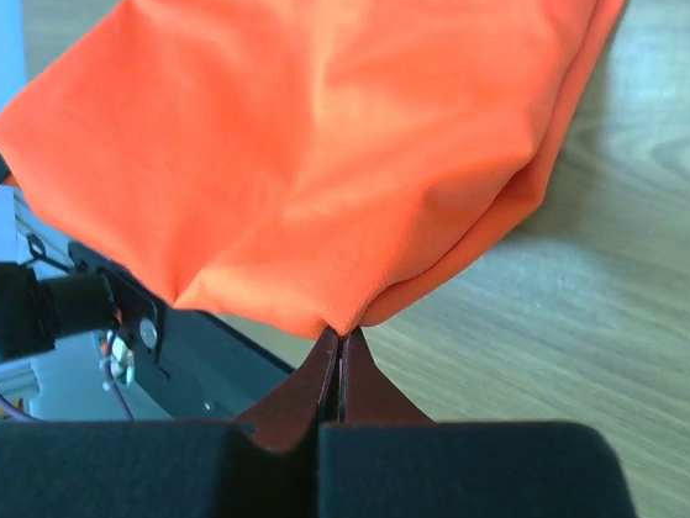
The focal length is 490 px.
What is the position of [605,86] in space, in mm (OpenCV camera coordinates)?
(106, -70, 193)

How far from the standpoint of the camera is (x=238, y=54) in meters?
0.251

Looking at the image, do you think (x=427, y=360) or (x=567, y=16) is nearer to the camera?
(x=567, y=16)

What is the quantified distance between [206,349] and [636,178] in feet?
1.137

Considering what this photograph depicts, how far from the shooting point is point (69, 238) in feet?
1.891

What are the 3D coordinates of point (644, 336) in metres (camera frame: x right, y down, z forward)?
(0.125, 0.032, 0.195)

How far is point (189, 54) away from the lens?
251mm

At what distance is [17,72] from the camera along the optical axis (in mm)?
638

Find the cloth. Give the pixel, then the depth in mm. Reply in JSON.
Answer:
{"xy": [333, 146], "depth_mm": 228}

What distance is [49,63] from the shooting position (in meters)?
0.550

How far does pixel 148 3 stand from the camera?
266 mm

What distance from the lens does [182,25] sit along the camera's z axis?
0.846 feet

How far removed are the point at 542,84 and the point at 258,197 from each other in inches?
5.08

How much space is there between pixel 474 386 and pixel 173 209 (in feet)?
0.571

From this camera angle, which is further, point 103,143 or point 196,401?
point 196,401

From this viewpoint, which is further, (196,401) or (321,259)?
(196,401)

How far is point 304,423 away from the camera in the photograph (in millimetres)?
76

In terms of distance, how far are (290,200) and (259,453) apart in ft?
0.602
